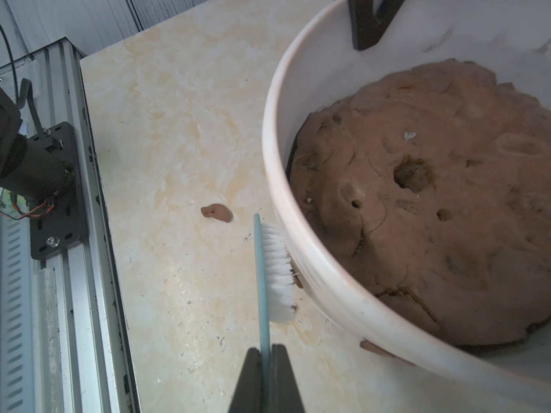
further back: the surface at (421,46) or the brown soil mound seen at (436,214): The surface at (421,46).
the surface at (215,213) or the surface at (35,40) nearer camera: The surface at (215,213).
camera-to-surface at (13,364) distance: 230 mm.
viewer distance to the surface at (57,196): 296 mm.
